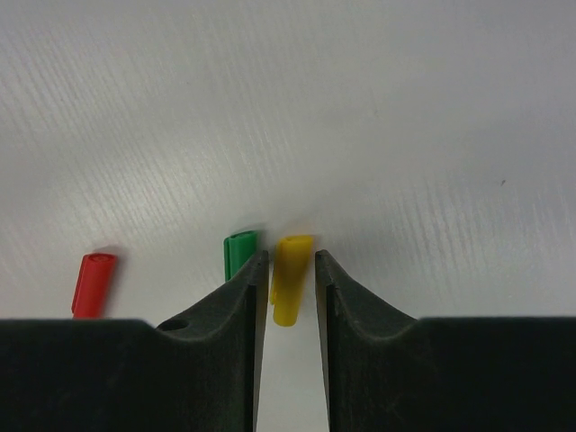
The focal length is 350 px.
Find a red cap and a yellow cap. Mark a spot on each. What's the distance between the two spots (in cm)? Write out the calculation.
Red cap: at (96, 267), depth ≈ 14.9 cm
Yellow cap: at (292, 249), depth ≈ 14.8 cm
Difference across the image ≈ 8.4 cm
Depth difference = 14.9 − 14.8 = 0.1 cm
Straight-line distance = √(difference across the image² + depth difference²) = √(8.4² + 0.1²) = 8.4 cm
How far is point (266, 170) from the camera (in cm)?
14.6
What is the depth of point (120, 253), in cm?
15.7
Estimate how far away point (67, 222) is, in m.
0.15
